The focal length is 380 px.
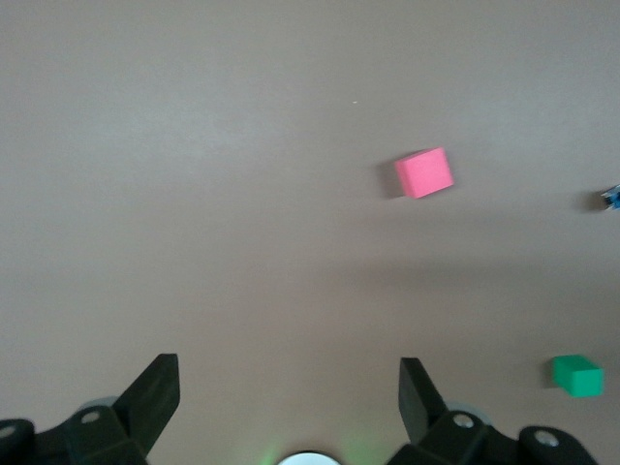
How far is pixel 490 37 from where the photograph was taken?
0.58 meters

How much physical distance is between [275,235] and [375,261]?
17.4 cm

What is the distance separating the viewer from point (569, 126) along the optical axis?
60.2cm

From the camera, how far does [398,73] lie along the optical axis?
58.6 centimetres

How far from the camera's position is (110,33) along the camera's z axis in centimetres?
57.2

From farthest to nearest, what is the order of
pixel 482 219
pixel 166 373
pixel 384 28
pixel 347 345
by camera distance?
pixel 347 345
pixel 482 219
pixel 384 28
pixel 166 373

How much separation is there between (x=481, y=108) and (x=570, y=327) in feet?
1.38

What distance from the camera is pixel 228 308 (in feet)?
2.15

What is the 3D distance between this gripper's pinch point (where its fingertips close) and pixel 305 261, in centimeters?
47.6

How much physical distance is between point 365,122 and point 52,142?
50.6cm

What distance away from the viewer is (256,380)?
680mm

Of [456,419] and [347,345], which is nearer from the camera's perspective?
[456,419]

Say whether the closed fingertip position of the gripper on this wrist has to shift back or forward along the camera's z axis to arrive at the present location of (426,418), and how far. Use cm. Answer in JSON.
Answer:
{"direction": "back", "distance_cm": 4.9}

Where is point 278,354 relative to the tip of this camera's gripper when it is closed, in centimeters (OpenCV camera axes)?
(-5.1, 14.8, 50.7)

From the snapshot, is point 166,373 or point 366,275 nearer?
point 166,373

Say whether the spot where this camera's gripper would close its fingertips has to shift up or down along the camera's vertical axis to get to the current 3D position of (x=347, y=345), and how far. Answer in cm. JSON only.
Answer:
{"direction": "down", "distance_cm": 13.1}

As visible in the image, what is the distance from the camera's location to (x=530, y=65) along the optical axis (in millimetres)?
584

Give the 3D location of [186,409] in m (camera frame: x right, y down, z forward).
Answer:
(-0.234, 0.320, 0.691)

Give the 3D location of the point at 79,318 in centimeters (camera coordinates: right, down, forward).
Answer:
(-41.2, 14.4, 65.7)

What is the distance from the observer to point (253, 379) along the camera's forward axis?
68.0 cm

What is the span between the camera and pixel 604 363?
0.68 m

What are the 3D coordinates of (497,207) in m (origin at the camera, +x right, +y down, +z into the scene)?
(0.308, -0.048, 0.625)

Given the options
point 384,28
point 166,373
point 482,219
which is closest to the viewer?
point 166,373

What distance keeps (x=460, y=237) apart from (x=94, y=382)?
0.70 meters

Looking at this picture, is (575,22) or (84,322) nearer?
(575,22)

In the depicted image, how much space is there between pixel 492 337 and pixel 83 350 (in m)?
0.73

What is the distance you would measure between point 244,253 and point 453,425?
1.827ft
